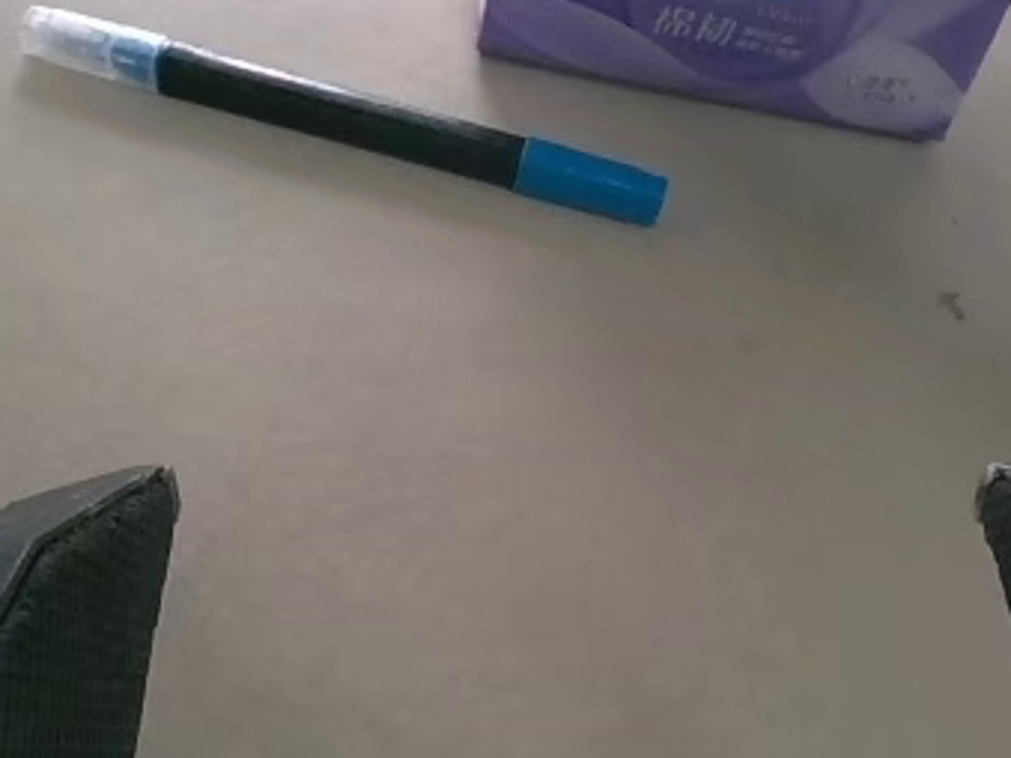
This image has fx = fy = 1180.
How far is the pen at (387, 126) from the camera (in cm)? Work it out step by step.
Actual size ~ 13.2 cm
Edge pixels: (21, 25), (659, 202)
Size in the image = sqrt((659 - 21)**2 + (202 - 25)**2) = 662 px
Depth = focal length * actual size / size in the image = 1180 * 13.2 / 662 = 23.5 cm
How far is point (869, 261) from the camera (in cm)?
24.3
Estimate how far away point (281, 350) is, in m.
0.200
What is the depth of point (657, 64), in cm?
26.4
